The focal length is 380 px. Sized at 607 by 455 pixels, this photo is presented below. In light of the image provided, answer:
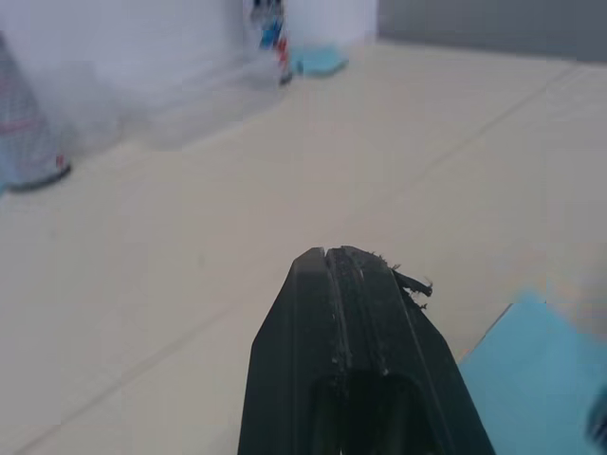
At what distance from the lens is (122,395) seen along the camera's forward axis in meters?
0.180

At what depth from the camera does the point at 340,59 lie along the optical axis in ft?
1.903

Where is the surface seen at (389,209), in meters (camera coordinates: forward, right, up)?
(0.277, 0.063, 0.013)

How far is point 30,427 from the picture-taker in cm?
17.1

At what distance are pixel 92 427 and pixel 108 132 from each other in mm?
382

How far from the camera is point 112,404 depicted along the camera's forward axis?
177 millimetres

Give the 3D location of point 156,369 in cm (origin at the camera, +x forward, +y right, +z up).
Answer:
(19.0, -7.6, -7.3)

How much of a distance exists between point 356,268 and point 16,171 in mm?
429

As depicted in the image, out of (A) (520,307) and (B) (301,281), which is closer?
(B) (301,281)

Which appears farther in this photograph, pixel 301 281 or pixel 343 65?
pixel 343 65

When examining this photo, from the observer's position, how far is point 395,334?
63 millimetres

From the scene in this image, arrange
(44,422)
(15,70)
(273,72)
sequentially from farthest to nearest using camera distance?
1. (273,72)
2. (15,70)
3. (44,422)

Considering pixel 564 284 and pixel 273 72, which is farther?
pixel 273 72

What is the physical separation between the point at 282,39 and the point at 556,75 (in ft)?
1.194

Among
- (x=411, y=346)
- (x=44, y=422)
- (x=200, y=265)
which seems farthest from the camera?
(x=200, y=265)

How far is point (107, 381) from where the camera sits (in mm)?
187

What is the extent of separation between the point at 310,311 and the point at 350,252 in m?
0.022

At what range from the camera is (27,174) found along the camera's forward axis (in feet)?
1.244

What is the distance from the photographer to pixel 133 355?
19.7 centimetres

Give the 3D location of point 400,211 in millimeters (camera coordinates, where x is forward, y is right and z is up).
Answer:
(272, 70, 11)

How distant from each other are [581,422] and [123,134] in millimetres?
503

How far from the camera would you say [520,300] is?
0.204 m
